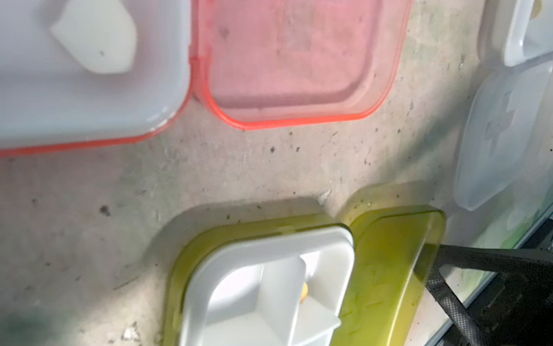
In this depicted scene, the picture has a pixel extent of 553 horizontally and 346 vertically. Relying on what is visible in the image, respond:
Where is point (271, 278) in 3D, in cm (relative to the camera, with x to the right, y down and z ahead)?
(-0.2, 3.2, 10.8)

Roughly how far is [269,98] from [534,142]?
0.834 ft

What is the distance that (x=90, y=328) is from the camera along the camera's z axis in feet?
0.278

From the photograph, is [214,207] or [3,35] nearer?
[3,35]

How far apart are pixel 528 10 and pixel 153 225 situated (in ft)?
0.559

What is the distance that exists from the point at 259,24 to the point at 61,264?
0.234 ft

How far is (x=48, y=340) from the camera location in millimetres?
79

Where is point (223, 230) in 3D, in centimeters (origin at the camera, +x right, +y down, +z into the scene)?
(-1.6, 1.6, 9.9)

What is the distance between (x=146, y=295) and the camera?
0.092 metres

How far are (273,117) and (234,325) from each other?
6.2 centimetres

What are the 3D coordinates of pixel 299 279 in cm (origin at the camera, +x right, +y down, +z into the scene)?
(0.7, 3.1, 10.5)

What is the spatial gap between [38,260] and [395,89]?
125 millimetres

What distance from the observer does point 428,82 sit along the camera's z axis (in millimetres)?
146

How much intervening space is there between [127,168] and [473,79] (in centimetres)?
16.3

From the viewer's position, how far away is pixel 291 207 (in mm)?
117

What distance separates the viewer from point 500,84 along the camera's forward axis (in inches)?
7.34

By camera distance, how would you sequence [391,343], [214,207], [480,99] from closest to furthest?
1. [214,207]
2. [480,99]
3. [391,343]

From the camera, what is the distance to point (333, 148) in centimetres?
12.1

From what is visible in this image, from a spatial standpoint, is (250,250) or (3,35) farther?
(250,250)

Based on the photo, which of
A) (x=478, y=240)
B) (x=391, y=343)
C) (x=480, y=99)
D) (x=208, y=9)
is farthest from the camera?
(x=478, y=240)

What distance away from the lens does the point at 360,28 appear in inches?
4.33

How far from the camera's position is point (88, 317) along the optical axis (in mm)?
84
